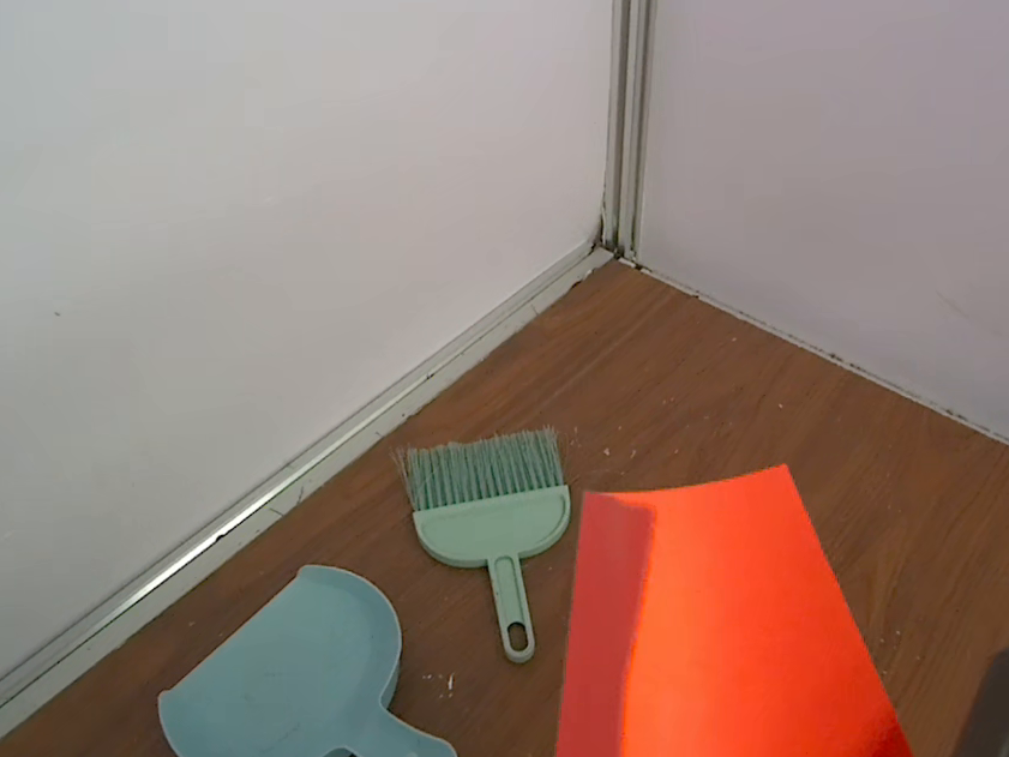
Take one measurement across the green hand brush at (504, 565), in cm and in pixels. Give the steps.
True size ≈ 16.9 cm
Edges: (477, 443), (526, 659)
Apparent size = √((526 − 477)² + (659 − 443)²) = 221 px
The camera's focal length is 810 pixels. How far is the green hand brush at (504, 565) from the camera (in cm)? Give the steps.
Depth = focal length × true size / apparent size = 810 × 16.9 / 221 = 61.9 cm
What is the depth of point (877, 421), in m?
0.702
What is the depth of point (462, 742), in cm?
50.5
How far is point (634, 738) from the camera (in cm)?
12.7
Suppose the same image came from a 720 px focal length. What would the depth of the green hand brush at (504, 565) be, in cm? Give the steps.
Depth = focal length × true size / apparent size = 720 × 16.9 / 221 = 55.1 cm
